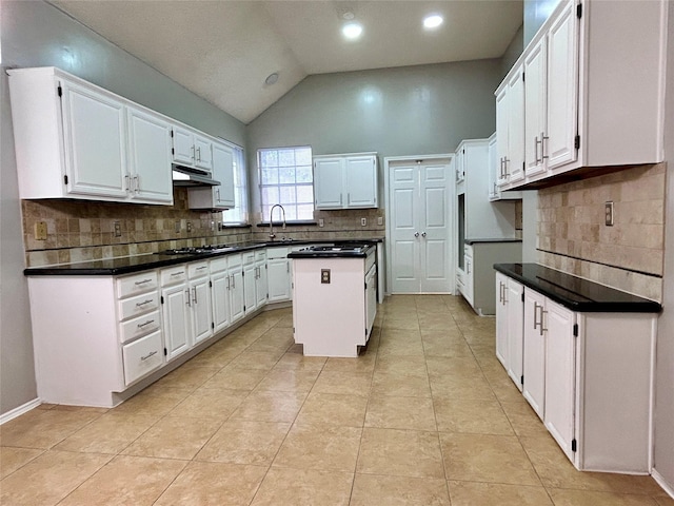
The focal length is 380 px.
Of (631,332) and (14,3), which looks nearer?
(631,332)

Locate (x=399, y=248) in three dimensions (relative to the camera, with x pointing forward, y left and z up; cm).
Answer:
(614, -100, 8)

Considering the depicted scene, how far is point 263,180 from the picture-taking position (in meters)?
6.38

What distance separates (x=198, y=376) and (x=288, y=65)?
174 inches

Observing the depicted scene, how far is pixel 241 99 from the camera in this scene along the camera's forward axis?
551 centimetres

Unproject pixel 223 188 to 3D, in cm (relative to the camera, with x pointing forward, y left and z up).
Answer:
(483, 143, 82)

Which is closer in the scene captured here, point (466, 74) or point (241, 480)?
point (241, 480)

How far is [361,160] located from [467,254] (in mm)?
2036

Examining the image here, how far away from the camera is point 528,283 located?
2.26 m

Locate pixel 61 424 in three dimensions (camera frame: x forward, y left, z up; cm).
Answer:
(235, 169, -105)

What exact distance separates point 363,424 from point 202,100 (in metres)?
4.38

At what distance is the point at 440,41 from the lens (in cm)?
514

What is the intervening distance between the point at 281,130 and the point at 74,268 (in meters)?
4.30

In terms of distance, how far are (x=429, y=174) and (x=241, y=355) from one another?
4.01 metres

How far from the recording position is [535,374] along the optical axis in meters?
2.23

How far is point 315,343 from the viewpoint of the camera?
11.4 ft

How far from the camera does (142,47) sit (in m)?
3.58

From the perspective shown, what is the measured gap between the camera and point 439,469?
1836 mm

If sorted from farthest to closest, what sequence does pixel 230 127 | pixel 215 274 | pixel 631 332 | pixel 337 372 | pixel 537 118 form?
pixel 230 127, pixel 215 274, pixel 337 372, pixel 537 118, pixel 631 332

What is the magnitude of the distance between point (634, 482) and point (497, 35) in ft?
16.9

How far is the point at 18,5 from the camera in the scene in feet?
8.17

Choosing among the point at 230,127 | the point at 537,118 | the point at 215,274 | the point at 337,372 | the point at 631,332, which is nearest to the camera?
the point at 631,332

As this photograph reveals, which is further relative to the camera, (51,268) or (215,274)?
(215,274)
